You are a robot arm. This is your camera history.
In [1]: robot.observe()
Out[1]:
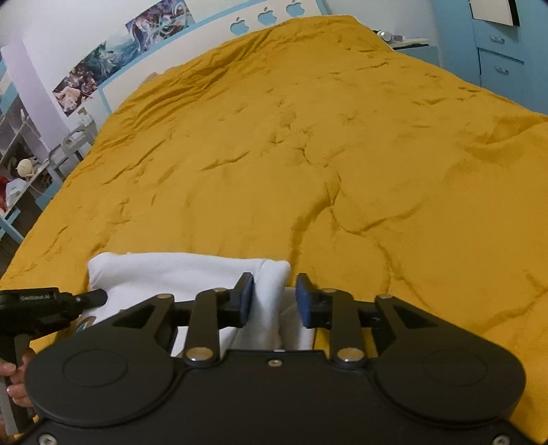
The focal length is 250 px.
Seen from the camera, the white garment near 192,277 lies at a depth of 16.8 cm.
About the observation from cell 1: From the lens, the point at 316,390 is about 4.6 cm away.
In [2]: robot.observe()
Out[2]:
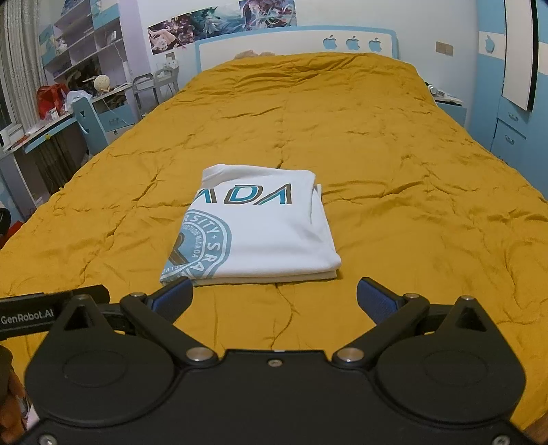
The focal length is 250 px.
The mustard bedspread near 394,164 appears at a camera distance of 53.4 cm.
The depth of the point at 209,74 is 139.4 cm.
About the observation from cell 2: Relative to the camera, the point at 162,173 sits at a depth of 61.8 cm.
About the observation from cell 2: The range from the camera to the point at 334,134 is 70.4 cm.
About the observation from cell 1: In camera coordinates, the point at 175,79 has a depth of 100.1 cm.
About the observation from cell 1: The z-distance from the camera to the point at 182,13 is 103.6 cm.
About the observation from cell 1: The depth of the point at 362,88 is 41.3 cm.
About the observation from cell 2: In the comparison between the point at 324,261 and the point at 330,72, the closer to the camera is the point at 324,261.
